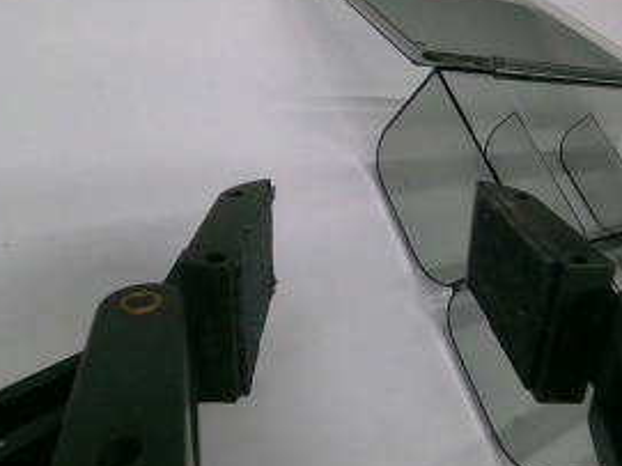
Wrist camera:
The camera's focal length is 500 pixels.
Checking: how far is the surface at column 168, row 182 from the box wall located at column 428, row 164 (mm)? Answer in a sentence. distance from the surface at column 168, row 182 to the box wall located at column 428, row 164 is roughly 80 mm
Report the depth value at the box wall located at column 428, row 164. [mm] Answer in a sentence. The photo places the box wall located at column 428, row 164 at a depth of 158 mm.
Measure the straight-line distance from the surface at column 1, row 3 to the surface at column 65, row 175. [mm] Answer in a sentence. A straight line from the surface at column 1, row 3 to the surface at column 65, row 175 would be 60 mm long.
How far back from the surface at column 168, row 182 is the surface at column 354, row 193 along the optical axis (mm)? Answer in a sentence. Along the optical axis, the surface at column 354, row 193 is offset behind the surface at column 168, row 182 by 29 mm.
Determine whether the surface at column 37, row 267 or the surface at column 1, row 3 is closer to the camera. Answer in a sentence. For the surface at column 37, row 267 versus the surface at column 1, row 3, closer to the camera is the surface at column 37, row 267.
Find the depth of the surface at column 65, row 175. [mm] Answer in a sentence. Measured from the camera, the surface at column 65, row 175 is 133 mm away.
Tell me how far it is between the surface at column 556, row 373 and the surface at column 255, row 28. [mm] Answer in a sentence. The actual distance between the surface at column 556, row 373 and the surface at column 255, row 28 is close to 164 mm.
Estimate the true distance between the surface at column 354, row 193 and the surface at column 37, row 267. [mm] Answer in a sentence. Measured point to point, the surface at column 354, row 193 and the surface at column 37, row 267 are 98 mm apart.
